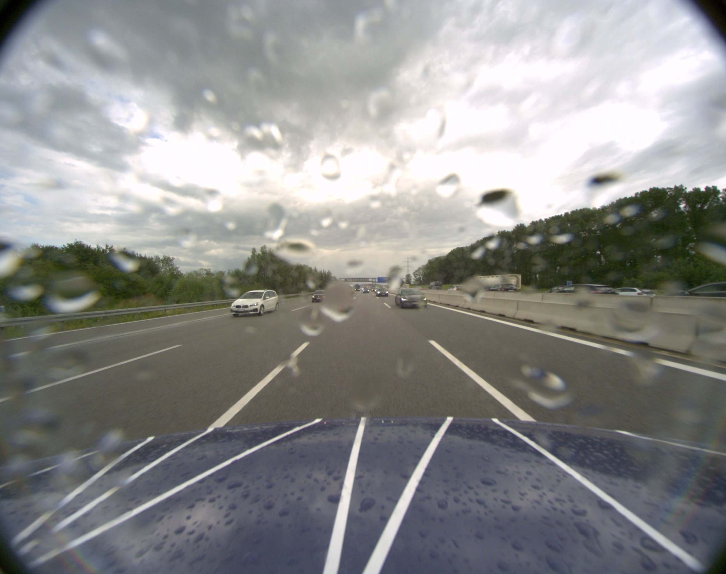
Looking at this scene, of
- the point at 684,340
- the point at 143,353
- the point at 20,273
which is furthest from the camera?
the point at 20,273

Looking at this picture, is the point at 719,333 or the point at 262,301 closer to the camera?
the point at 719,333

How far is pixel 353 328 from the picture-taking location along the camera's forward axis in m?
10.6

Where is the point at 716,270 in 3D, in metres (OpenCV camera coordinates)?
(62.92, -3.39, 45.52)

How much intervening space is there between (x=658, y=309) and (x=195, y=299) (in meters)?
34.5

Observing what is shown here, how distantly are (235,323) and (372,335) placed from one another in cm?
813

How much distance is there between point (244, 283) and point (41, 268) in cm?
2636

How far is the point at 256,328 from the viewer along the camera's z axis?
440 inches

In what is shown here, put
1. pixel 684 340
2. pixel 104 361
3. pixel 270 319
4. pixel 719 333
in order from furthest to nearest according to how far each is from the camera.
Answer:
pixel 270 319, pixel 104 361, pixel 684 340, pixel 719 333

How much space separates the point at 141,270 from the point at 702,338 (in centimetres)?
7259

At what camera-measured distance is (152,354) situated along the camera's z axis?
275 inches

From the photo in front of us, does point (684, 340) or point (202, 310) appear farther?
point (202, 310)

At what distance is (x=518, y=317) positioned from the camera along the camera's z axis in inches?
431

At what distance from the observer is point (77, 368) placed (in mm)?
5943

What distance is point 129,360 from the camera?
21.0ft

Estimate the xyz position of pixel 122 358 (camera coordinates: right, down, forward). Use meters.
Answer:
(-6.36, 1.81, 6.71)

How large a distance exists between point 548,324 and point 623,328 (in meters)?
2.58

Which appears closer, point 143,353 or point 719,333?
point 719,333

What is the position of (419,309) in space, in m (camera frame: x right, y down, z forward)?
(4.04, 1.38, 18.50)

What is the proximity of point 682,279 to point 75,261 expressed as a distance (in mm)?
107296

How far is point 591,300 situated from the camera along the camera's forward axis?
41.1ft

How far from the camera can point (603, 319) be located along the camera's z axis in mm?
7113

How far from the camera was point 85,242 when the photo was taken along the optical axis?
4547 centimetres
